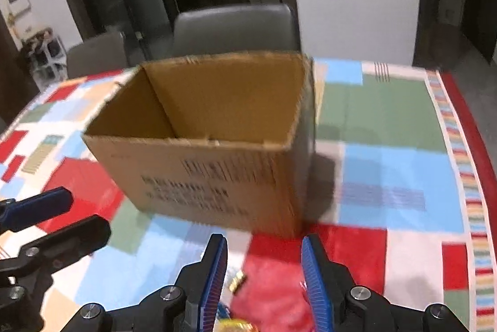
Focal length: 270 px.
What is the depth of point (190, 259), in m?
0.303
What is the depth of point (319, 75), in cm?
52.6
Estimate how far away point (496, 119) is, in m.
1.338
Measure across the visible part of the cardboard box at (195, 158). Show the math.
Physical size ≈ 20.0 cm
Edge pixels: (186, 218), (213, 55)
Size in pixels = √((213 - 186)² + (218 - 55)²) = 165 px
